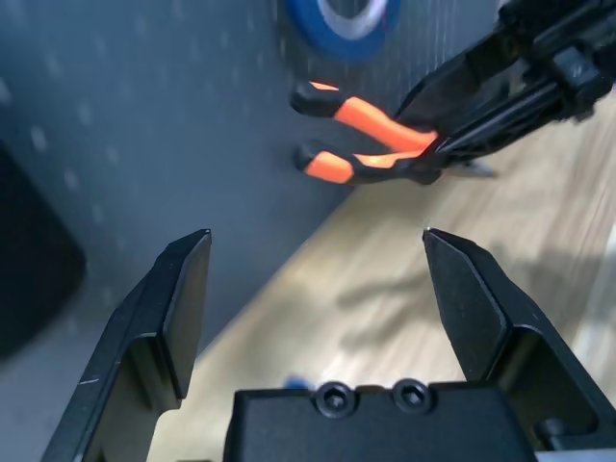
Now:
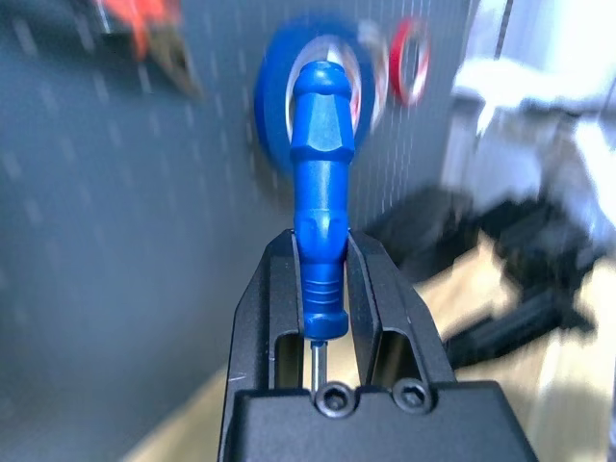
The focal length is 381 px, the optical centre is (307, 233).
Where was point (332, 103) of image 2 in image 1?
out of view
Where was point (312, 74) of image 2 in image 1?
out of view
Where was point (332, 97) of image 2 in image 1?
out of view
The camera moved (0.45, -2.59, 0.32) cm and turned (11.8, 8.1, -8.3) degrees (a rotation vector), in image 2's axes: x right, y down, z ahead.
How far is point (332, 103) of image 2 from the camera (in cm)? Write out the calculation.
Same point in image 1: out of view, so can't triangulate
Depth by eye ~ 12.7 cm
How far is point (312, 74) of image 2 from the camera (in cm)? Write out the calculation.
Same point in image 1: out of view, so can't triangulate
Depth by eye ~ 12.6 cm
